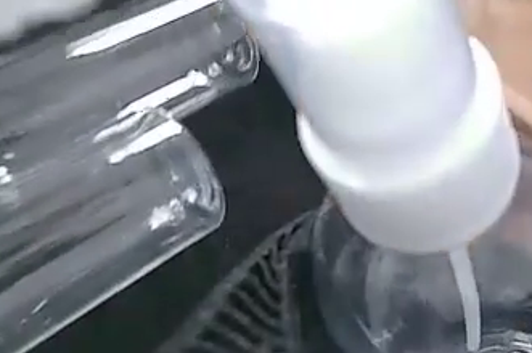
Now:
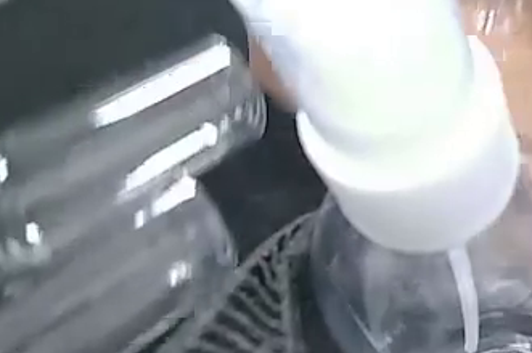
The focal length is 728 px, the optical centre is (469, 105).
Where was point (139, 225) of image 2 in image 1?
[115, 160]
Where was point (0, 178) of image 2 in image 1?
out of view
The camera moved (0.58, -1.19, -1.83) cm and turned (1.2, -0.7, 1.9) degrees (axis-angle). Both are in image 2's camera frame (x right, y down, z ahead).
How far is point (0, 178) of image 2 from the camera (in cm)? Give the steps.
Match in image 1: out of view, so can't triangulate
Estimated depth ≈ 23.5 cm
